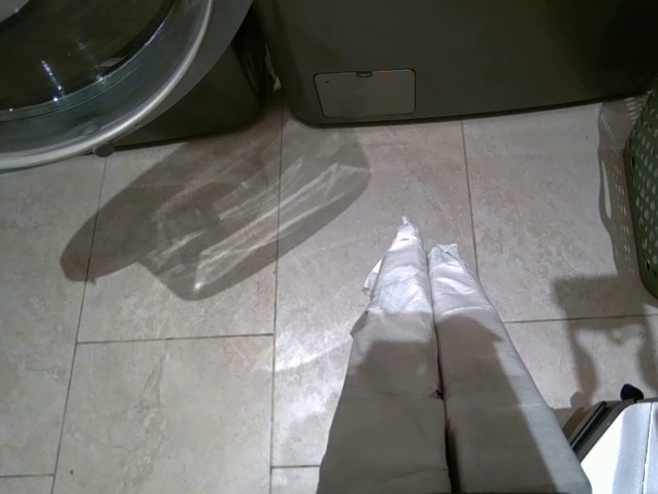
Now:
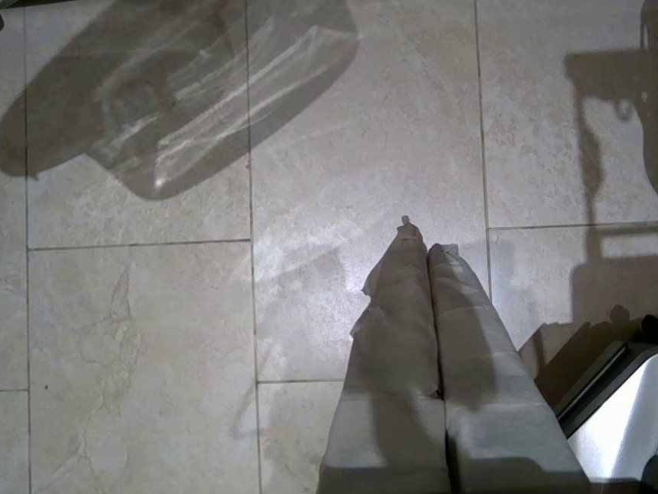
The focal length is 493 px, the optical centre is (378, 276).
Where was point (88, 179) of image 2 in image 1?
[138, 283]
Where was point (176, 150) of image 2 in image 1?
[215, 259]
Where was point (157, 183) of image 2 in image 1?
[196, 286]
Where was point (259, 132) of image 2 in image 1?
[286, 245]
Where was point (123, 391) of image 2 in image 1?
[144, 476]
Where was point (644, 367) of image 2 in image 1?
[620, 418]
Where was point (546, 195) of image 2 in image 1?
[533, 293]
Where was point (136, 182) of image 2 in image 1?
[178, 285]
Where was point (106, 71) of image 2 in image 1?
[164, 198]
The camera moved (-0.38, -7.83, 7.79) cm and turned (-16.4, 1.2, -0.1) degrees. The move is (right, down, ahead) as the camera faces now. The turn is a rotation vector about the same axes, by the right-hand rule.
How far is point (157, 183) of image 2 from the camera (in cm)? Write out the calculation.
Same point in image 1: (196, 286)
Lens distortion: small
With the camera's turn undone = (196, 286) rotated by (16.4, -1.2, 0.1) degrees = (177, 141)
Shift in y = 141 - 183 = -42 px
Pixels from centre = 141 - 276 = -135 px
Depth = (focal length * move down - pixels from centre * move ahead) / shift = (493 * (-7.83) - (-135) * 7.79) / (-42) = (-3860.19 - (-1051.65)) / (-42) = -2808.54 / (-42) = 66.9 cm
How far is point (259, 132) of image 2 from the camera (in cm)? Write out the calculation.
Same point in image 1: (286, 245)
Lens distortion: small
With the camera's turn undone = (286, 245) rotated by (16.4, -1.2, 0.1) degrees = (269, 96)
Shift in y = 96 - 132 = -36 px
Pixels from centre = 96 - 276 = -180 px
Depth = (focal length * move down - pixels from centre * move ahead) / shift = (493 * (-7.83) - (-180) * 7.79) / (-36) = (-3860.19 - (-1402.2)) / (-36) = -2457.99 / (-36) = 68.3 cm
